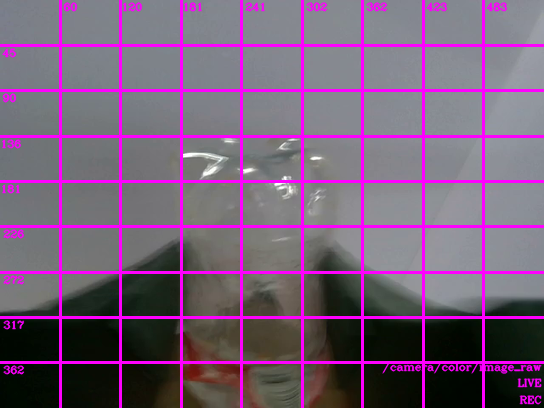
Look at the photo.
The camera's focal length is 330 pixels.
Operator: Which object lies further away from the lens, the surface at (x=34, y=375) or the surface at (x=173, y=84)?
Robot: the surface at (x=173, y=84)
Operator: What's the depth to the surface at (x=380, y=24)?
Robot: ~35 cm
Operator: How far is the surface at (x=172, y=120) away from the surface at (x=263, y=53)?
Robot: ~10 cm
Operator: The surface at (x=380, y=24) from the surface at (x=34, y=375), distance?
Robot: ~40 cm
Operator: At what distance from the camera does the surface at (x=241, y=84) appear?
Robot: ~29 cm
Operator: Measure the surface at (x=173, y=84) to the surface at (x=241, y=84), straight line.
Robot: ~6 cm
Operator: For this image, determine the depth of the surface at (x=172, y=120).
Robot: ~27 cm
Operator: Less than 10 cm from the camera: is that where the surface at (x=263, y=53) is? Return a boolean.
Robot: false
